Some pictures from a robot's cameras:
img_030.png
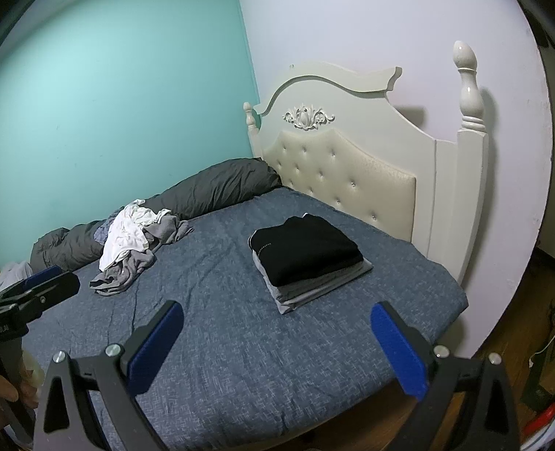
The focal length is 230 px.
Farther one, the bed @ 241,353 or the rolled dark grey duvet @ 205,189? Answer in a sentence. The rolled dark grey duvet is the farther one.
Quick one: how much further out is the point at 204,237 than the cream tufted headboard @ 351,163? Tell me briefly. Approximately 27.0 centimeters.
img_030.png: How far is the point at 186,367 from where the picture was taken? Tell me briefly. Looks like 40.7 centimeters.
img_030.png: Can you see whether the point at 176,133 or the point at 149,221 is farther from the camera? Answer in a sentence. I think the point at 176,133.
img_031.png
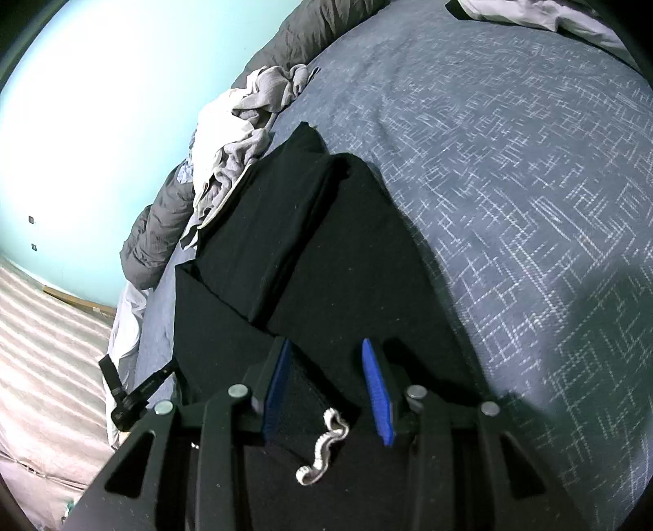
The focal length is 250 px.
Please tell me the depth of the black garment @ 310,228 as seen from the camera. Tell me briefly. Around 22.1 centimeters.
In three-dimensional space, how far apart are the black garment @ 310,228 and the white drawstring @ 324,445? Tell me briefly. About 17.3 centimeters apart.
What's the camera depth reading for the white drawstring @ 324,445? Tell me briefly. Roughly 12.5 centimeters.
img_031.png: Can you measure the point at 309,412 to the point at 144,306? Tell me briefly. Roughly 145.4 centimeters in a straight line.
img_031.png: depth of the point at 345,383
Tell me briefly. 14.2 centimeters from the camera.
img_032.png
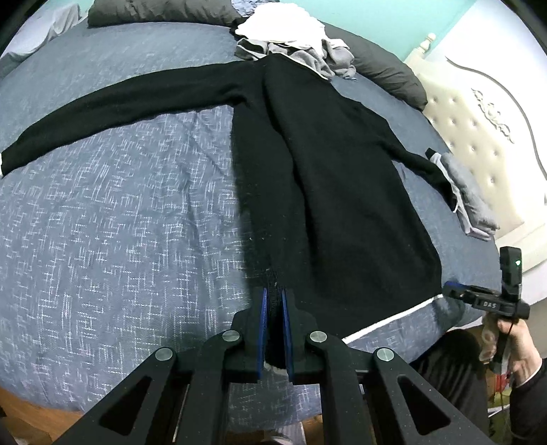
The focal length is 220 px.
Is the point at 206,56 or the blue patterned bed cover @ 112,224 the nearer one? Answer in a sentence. The blue patterned bed cover @ 112,224 is nearer the lens.
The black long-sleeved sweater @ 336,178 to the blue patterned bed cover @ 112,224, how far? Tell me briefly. Just about 29.2 centimeters.
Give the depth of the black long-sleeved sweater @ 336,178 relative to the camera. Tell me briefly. Depth: 30.8 centimeters.
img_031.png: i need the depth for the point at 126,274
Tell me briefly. Estimated at 92.7 centimeters.
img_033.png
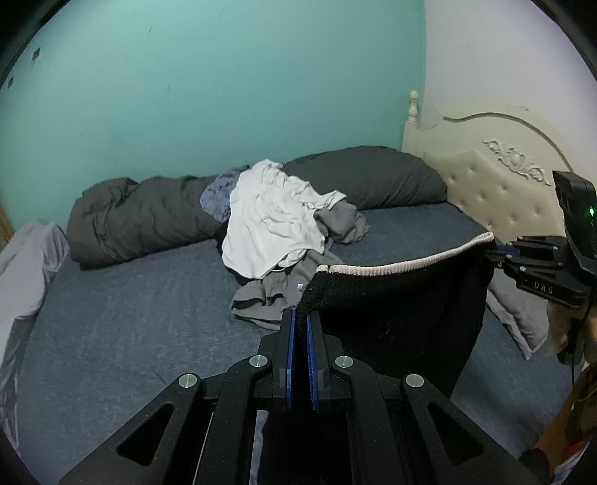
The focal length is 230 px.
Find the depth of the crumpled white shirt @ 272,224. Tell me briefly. 68.7 centimeters or so.
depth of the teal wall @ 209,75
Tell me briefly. Looks like 71.9 centimeters.
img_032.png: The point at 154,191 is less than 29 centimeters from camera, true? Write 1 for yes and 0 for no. 1
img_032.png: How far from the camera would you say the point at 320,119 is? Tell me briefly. Estimated at 38.2 centimeters.
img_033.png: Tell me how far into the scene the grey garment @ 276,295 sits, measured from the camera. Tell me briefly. Estimated at 57.5 centimeters.
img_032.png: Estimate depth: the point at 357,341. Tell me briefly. Around 21.0 centimeters.
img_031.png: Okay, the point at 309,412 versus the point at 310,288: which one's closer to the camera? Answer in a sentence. That's the point at 309,412.
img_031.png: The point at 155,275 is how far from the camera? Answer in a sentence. The depth is 95.2 centimeters.
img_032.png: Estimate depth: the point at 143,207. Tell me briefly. About 19.6 centimeters from the camera.
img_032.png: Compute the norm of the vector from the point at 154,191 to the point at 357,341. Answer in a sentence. I get 28.2 centimeters.
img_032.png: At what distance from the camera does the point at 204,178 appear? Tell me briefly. Depth: 24.9 centimeters.
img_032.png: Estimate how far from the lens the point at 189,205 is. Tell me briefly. Around 22.2 centimeters.
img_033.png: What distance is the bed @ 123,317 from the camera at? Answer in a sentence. The bed @ 123,317 sits about 49.9 centimeters away.
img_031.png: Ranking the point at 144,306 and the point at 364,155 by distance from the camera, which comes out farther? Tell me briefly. The point at 144,306.
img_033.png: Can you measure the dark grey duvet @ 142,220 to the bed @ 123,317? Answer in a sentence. It comes to 33.1 centimeters.
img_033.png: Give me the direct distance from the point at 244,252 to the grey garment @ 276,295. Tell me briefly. Around 17.2 centimeters, point to point.
